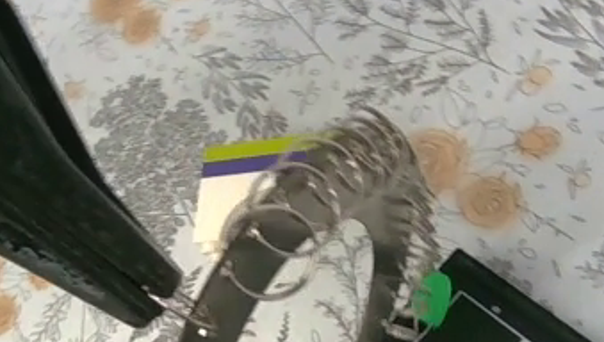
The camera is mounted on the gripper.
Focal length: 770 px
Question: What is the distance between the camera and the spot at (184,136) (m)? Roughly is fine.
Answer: 0.49 m

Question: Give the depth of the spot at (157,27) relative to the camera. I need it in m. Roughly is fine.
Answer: 0.54 m

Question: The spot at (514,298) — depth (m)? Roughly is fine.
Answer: 0.35 m

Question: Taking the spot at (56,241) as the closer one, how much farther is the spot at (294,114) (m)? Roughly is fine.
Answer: 0.33 m

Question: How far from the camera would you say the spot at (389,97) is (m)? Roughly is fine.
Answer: 0.45 m

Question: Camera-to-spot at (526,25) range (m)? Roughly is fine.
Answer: 0.44 m

